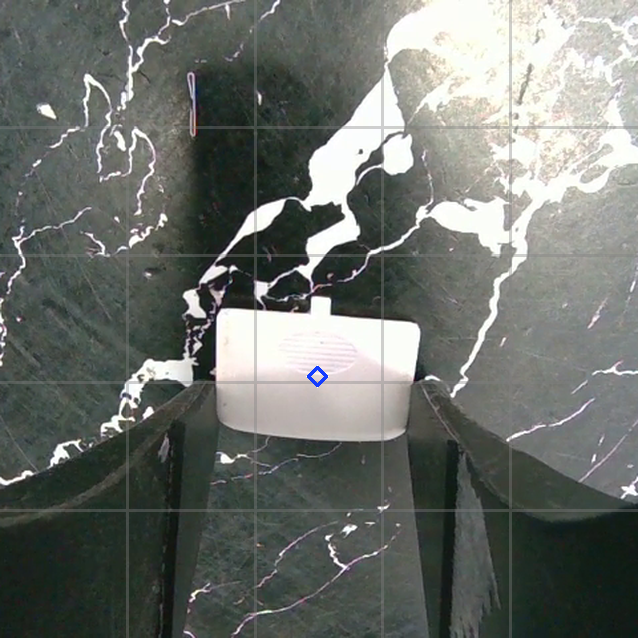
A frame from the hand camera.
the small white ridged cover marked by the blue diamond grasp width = 49 mm.
